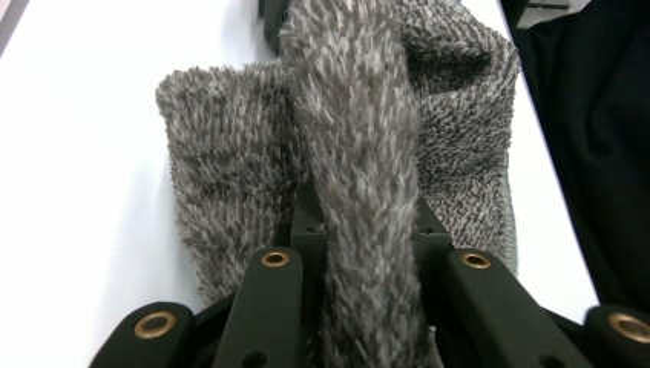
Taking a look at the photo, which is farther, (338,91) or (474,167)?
(474,167)

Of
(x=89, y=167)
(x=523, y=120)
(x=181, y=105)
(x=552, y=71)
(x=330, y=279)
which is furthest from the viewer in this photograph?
(x=552, y=71)

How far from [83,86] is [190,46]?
5.6 cm

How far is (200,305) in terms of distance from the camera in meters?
0.132

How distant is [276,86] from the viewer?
0.318 feet

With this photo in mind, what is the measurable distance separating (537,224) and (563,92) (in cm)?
16.5

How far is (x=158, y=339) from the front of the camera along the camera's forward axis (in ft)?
0.176

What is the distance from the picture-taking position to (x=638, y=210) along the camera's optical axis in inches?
8.26

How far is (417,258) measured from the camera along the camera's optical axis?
7.6cm

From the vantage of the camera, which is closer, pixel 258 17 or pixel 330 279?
pixel 330 279

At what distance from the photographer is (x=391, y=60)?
0.078m

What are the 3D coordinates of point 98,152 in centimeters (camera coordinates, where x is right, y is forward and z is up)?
(-10.5, 15.4, 1.5)

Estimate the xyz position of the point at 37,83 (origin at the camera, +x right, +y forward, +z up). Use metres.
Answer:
(-0.143, 0.164, 0.050)

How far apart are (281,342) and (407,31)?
8.8 cm

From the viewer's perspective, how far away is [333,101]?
76 mm

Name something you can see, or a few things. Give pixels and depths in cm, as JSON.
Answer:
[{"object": "cloth", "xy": [361, 154], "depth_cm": 7.5}]

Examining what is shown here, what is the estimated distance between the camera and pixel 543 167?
0.548 feet

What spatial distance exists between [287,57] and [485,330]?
72mm
